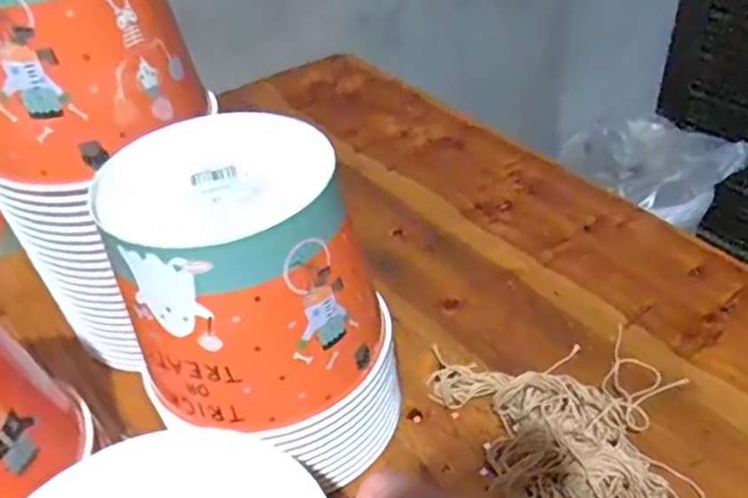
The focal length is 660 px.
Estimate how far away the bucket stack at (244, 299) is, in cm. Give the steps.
Edges: (213, 114), (331, 489)
Real span ≈ 25.9 cm
Span in pixels = sqrt((331 - 213)^2 + (489 - 114)^2) = 393 px
Distance from the camera = focal length * real span / span in pixels = 660 * 25.9 / 393 = 43.5 cm
